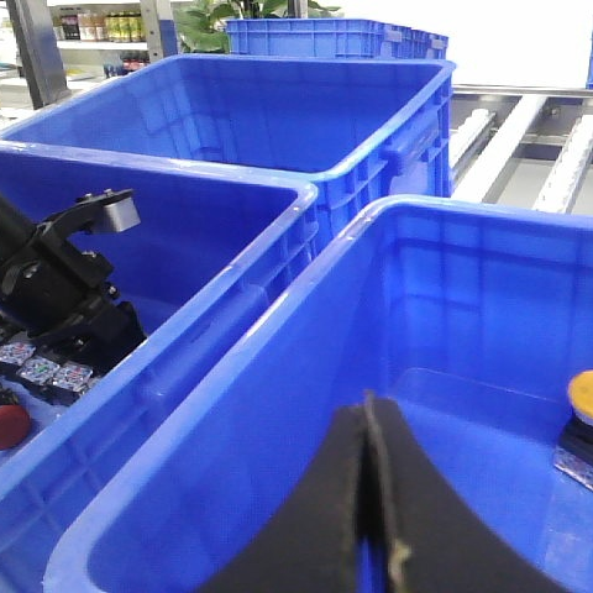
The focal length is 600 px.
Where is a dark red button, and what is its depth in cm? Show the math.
Location: (5, 425)
Edges: (4, 405), (4, 449)
Span in the image = 449 - 405 = 44 px
Real span ≈ 3.4 cm
Depth = focal length × real span / span in the image = 600 × 3.4 / 44 = 46.4 cm
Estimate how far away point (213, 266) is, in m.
0.522
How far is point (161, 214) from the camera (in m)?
0.510
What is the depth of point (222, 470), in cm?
28.4
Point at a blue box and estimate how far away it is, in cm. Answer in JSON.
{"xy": [458, 309], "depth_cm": 42.8}
